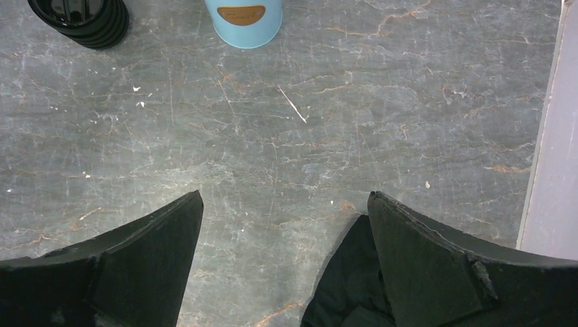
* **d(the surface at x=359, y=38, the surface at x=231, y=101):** 22 centimetres
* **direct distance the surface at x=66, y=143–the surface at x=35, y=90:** 9 centimetres
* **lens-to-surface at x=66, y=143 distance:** 42 centimetres
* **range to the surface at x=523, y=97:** 45 centimetres
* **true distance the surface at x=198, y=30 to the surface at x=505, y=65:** 47 centimetres
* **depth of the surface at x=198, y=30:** 44 centimetres
